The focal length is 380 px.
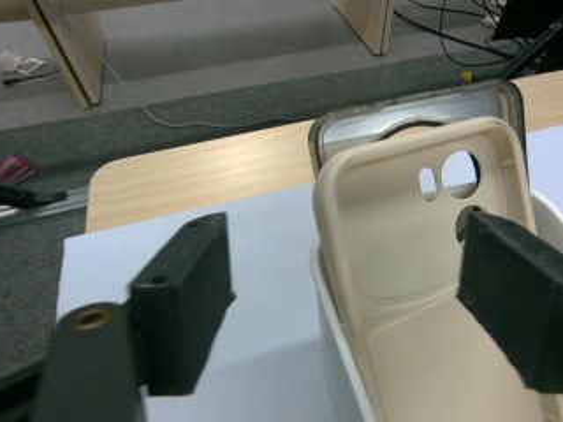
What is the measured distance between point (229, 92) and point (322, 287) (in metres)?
1.49

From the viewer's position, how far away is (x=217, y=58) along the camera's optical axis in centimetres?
167.7

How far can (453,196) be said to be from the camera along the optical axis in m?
0.14

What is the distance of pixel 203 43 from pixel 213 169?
1638 millimetres

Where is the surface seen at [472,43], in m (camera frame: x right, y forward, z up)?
(0.854, 1.631, 0.752)

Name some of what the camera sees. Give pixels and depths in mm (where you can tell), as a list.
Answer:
- beige phone case (417, 255): 133 mm
- grey clear case (410, 132)

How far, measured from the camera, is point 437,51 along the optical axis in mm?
1611

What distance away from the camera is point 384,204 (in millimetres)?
128

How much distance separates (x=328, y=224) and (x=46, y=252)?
1198mm

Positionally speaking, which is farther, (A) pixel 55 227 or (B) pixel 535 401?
(A) pixel 55 227

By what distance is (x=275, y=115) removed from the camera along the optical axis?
1.41 m

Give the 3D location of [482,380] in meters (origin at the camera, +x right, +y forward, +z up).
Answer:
(0.079, 0.143, -0.067)

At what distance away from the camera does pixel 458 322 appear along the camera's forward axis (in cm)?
13.9

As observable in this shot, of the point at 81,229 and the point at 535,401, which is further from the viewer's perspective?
the point at 81,229

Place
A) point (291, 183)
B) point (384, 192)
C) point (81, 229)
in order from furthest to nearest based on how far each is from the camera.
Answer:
point (81, 229) > point (291, 183) > point (384, 192)

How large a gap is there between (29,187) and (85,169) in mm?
168

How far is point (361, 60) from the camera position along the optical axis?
1.60 m

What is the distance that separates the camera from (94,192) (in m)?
0.33
